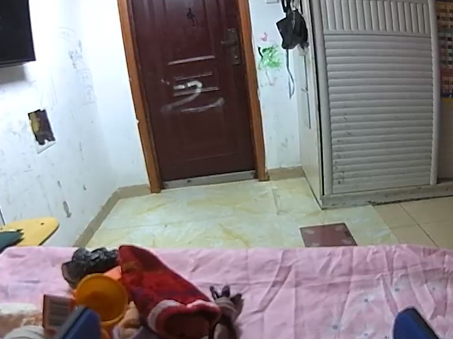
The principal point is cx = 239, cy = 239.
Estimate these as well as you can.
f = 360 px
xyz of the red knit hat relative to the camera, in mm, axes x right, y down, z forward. (-49, 59, 223)
